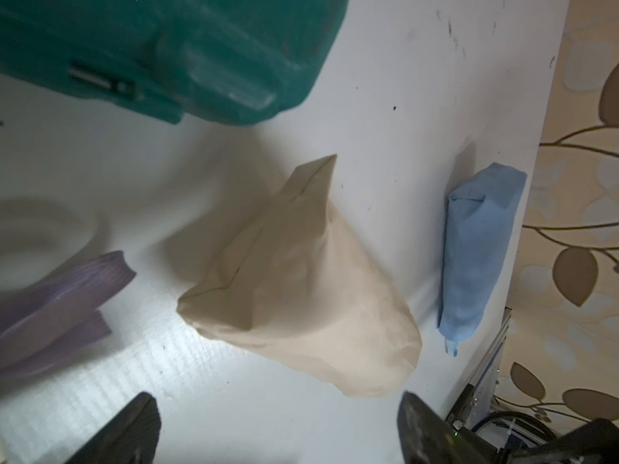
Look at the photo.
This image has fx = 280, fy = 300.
- Report the cream sleeve at x=303, y=294's offset above or below the gripper's aim line in the tool frame.
- up 0.031 meters
- How long is a straight line from the fingertips to the blue sleeve at x=479, y=252?
- 0.243 meters
- how much further forward from the gripper tips to the cream sleeve at x=303, y=294
- 0.018 meters
- The gripper needs to line up with the cream sleeve at x=303, y=294; what side-to-side move does that take?
- right 0.009 meters
